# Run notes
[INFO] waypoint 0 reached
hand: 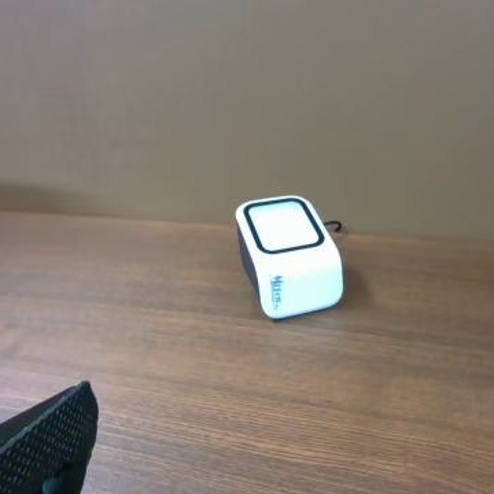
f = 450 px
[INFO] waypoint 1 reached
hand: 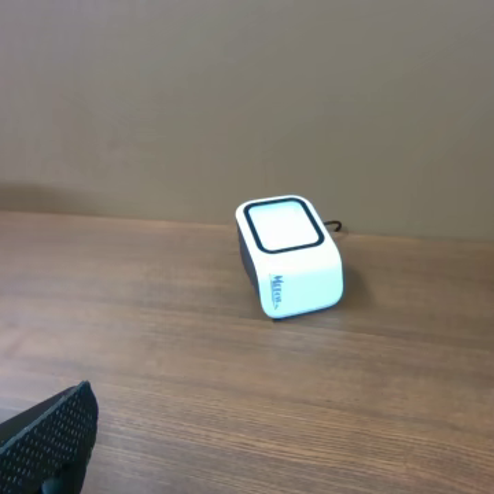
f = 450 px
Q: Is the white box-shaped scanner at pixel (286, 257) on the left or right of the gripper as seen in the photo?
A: left
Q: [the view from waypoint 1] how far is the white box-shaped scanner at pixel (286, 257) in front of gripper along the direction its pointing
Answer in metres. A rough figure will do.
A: approx. 0.32 m
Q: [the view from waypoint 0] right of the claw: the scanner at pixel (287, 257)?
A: no
